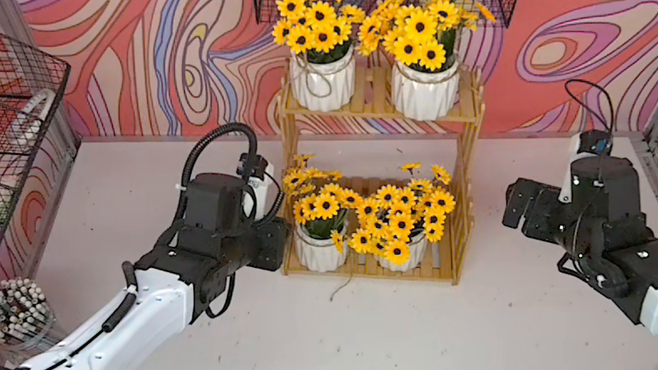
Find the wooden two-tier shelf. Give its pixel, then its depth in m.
(371, 189), 0.899 m
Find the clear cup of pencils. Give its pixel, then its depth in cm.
(15, 314), 77.1 cm
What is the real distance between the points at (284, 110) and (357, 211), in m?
0.182
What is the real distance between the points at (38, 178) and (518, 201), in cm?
87.7
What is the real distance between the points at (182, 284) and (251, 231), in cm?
18.7
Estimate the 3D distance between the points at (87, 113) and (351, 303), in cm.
65.5
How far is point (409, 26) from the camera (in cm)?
72.5
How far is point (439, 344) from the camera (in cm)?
94.8
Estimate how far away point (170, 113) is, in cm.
122.0
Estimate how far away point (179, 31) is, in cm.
108.4
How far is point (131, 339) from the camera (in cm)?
52.6
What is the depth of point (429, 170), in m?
0.923
